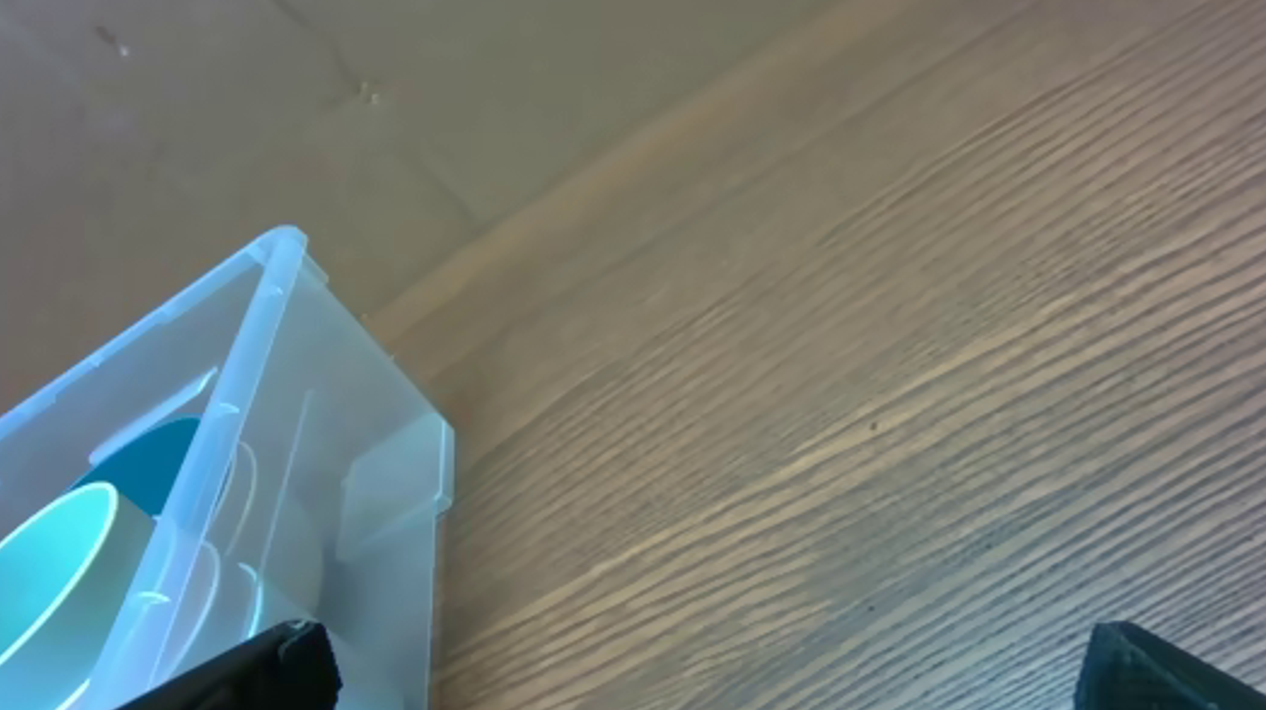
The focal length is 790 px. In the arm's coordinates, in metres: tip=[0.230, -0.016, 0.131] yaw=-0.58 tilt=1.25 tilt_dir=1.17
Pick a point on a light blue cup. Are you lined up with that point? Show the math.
Light blue cup: pixel (44, 646)
Spot straight below the gripper: below the picture
Gap right in the picture ≈ -0.201 m
Gap up in the picture ≈ 0.051 m
Picture right, in the arm's axes = (cos(yaw), sin(yaw)) = (cos(-0.58), sin(-0.58)) = (0.836, -0.548)
Picture up, in the arm's axes = (-sin(yaw), cos(yaw)) = (0.548, 0.836)
Move = gap right × picture right + gap up × picture up = -0.201 × (0.836, -0.548) + 0.051 × (0.548, 0.836) = (-0.140, 0.153) m
Goal = tip + move = (0.230, -0.016) + (-0.140, 0.153) = (0.090, 0.137) m
Distance to move = √((-0.140)² + 0.153²) = 0.207 m
Lined up (within 0.02 m)? 0.207 ≥ 0.02, so no
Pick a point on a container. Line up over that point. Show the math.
Container: pixel (308, 496)
Spot straight below the gripper: below the picture
Gap right in the picture ≈ -0.206 m
Gap up in the picture ≈ 0.138 m
Picture right, in the arm's axes = (cos(yaw), sin(yaw)) = (cos(-0.58), sin(-0.58)) = (0.836, -0.548)
Picture up, in the arm's axes = (-sin(yaw), cos(yaw)) = (0.548, 0.836)
Move = gap right × picture right + gap up × picture up = -0.206 × (0.836, -0.548) + 0.138 × (0.548, 0.836) = (-0.097, 0.228) m
Goal = tip + move = (0.230, -0.016) + (-0.097, 0.228) = (0.133, 0.212) m
Distance to move = √((-0.097)² + 0.228²) = 0.248 m
Lined up before the move (within 0.02 m)? 0.248 ≥ 0.02, so no
